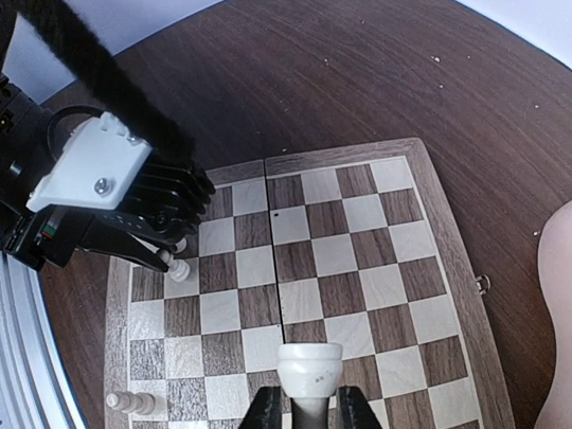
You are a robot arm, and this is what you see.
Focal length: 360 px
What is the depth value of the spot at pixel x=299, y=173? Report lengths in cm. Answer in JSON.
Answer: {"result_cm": 29.9}
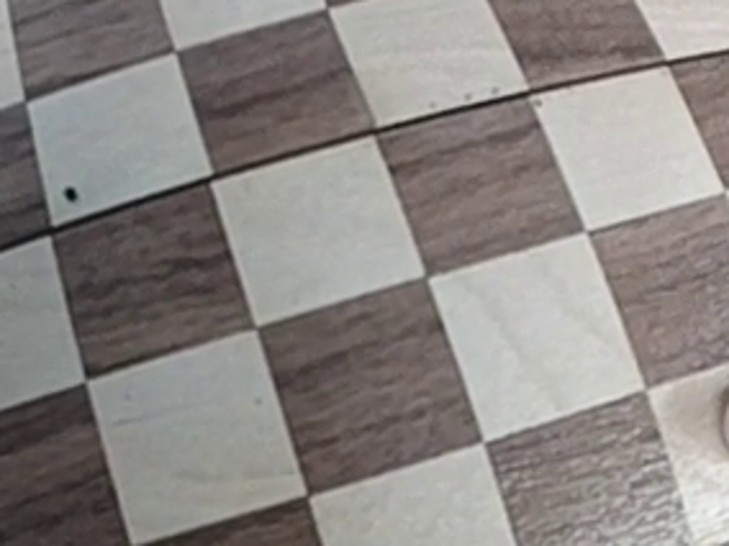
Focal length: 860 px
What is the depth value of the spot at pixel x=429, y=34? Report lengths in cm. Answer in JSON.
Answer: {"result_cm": 16.4}
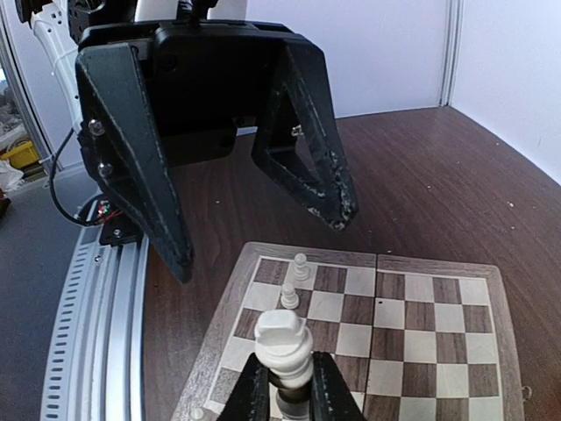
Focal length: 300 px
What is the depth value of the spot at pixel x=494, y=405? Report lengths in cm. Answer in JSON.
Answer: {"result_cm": 16.1}
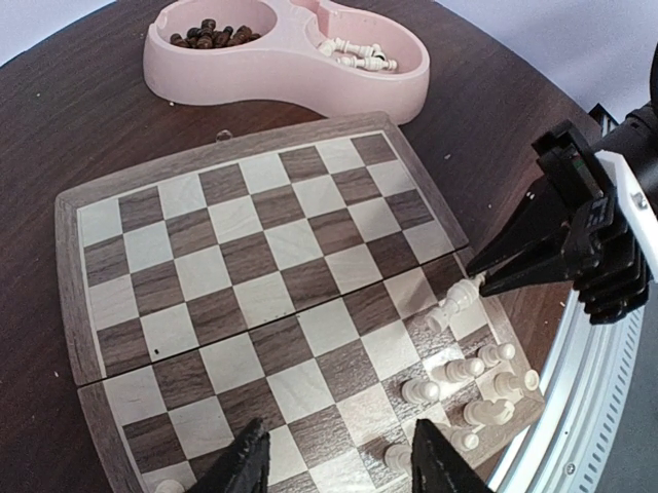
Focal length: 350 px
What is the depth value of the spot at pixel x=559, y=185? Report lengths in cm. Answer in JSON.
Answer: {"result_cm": 15.0}
